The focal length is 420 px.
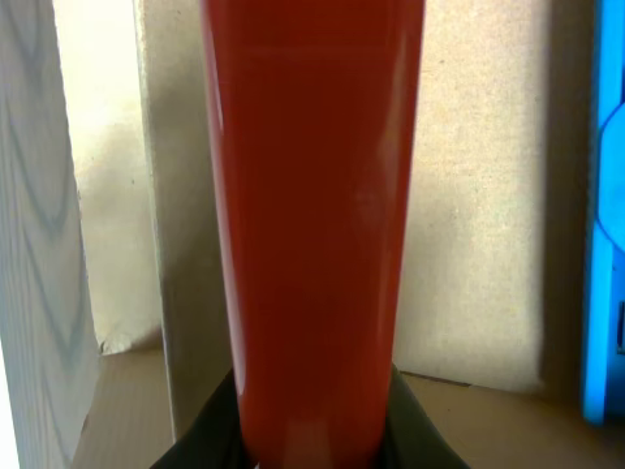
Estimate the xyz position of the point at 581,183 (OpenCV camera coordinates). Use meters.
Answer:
(0.084, -0.016, 0.133)

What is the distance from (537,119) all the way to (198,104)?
10.8cm

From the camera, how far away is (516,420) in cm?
13.5

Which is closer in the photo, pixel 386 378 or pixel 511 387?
pixel 386 378

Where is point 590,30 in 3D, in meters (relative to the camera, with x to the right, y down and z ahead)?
(0.083, -0.061, 0.126)

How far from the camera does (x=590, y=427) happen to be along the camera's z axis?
0.416 feet

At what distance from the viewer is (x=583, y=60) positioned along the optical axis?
128mm

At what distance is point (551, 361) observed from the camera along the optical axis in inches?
5.64

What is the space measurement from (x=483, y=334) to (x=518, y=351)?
0.013m

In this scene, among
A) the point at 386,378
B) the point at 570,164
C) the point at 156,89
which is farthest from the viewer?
the point at 570,164

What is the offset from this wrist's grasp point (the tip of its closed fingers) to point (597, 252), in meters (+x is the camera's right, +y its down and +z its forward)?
(0.077, -0.029, 0.015)

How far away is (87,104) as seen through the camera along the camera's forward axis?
0.201 m

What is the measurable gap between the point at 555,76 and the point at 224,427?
0.138m

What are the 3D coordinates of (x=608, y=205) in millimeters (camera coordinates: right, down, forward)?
(75, -7, 107)

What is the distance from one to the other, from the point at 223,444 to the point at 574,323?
126 mm

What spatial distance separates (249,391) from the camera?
0.061 meters

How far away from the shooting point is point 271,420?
61mm

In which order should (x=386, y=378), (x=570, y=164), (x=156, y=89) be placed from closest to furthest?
(x=386, y=378) → (x=156, y=89) → (x=570, y=164)

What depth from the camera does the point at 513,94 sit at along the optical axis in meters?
0.139

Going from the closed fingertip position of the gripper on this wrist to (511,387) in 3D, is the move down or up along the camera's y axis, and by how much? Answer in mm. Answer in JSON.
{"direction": "down", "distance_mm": 21}

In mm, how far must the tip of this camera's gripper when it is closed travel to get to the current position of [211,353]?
22

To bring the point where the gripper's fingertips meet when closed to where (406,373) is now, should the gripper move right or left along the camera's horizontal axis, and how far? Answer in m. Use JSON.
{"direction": "right", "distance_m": 0.040}

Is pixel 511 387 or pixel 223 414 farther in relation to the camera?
pixel 511 387

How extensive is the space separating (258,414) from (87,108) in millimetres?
192

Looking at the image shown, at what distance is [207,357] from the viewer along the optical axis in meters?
0.099
